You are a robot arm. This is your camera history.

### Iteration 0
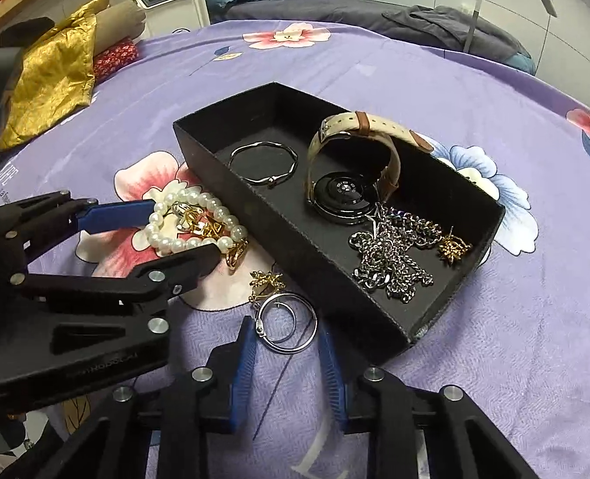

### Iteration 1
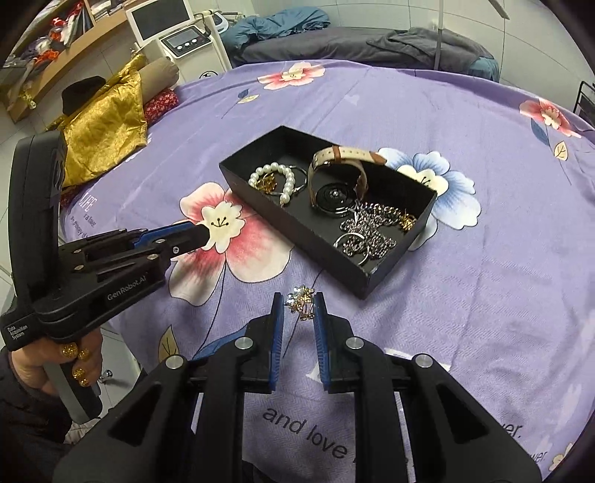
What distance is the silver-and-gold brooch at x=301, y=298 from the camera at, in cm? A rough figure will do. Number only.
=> 13
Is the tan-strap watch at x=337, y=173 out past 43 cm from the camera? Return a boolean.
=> false
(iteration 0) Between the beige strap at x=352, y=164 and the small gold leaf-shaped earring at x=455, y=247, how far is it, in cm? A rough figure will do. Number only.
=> 9
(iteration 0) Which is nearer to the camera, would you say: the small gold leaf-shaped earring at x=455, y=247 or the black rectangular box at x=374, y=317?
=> black rectangular box
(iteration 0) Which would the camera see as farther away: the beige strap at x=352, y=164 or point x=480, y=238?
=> beige strap at x=352, y=164
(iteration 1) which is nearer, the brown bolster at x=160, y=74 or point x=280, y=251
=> point x=280, y=251
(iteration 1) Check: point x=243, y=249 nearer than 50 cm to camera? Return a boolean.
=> true
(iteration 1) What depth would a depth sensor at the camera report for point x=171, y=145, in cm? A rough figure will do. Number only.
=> 38
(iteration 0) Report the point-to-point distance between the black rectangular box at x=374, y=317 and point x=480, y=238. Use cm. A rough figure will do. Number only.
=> 9
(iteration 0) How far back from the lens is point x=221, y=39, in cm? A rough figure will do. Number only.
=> 42
